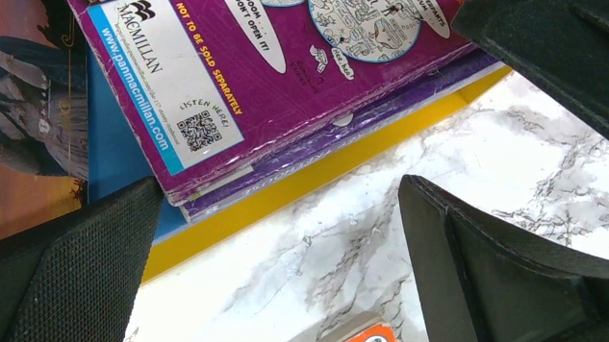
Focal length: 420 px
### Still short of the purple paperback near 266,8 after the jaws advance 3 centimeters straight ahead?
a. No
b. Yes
b. Yes

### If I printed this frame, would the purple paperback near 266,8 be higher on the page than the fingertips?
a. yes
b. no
a. yes

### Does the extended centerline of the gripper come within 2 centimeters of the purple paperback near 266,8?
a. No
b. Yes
a. No

